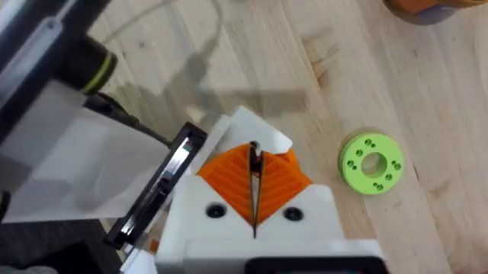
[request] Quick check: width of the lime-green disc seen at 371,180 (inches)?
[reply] ~3.7 in
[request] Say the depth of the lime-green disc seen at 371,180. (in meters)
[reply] ~0.395 m
